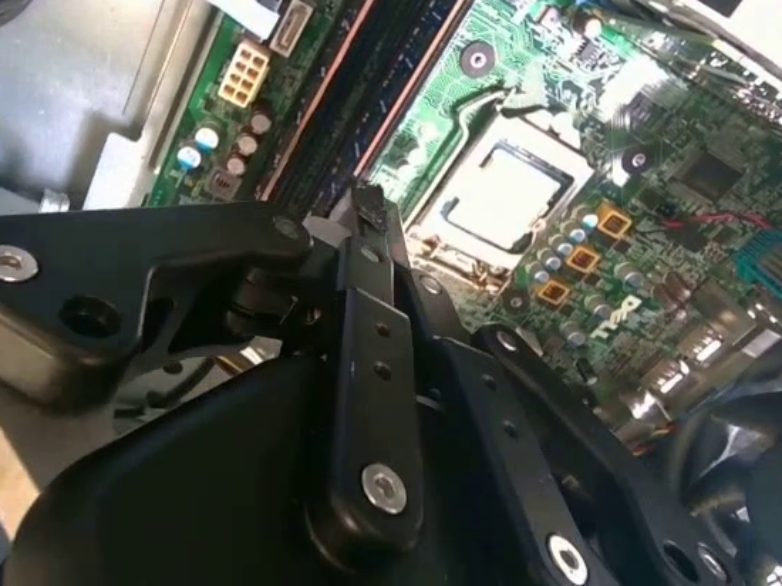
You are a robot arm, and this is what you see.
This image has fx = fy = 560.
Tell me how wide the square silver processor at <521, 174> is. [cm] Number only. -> 5.6
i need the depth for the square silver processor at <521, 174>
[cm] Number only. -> 20.7
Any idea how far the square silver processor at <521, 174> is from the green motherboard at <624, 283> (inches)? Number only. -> 3.0
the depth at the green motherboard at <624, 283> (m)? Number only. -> 0.238
